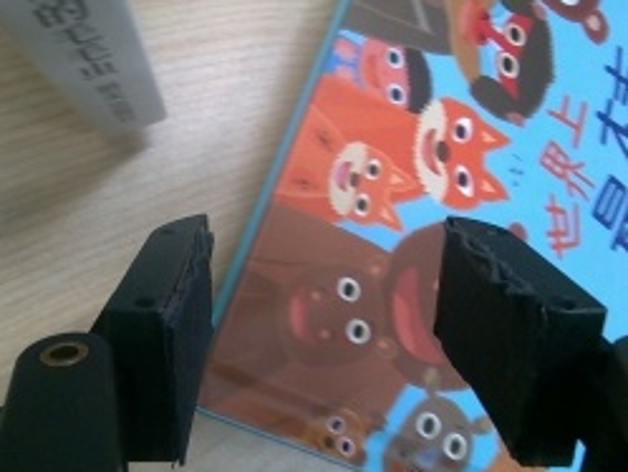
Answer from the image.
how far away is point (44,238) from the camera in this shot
11.6cm
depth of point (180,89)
13.6cm
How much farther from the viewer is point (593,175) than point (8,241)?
6.1cm
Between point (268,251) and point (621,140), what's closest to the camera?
Point (268,251)
